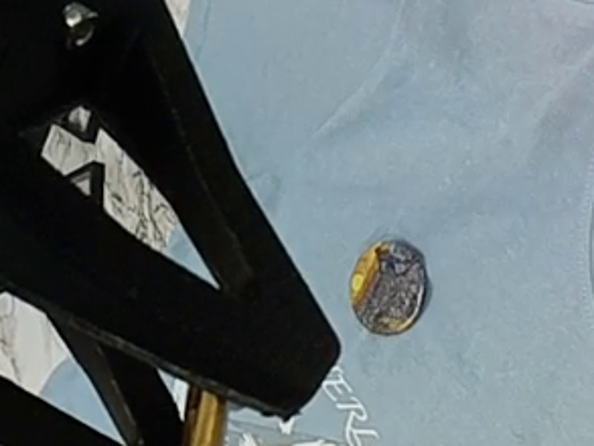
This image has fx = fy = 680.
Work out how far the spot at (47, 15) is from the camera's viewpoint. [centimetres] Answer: Depth: 9.4 centimetres.
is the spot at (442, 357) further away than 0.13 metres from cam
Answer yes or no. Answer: Yes
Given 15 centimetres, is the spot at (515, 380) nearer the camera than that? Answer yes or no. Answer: No
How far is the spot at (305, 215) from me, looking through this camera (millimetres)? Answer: Somewhere near 365 millimetres.
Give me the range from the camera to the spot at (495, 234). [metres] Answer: I'd say 0.284 metres.
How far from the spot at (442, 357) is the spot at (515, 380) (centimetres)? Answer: 3.8 centimetres or so.
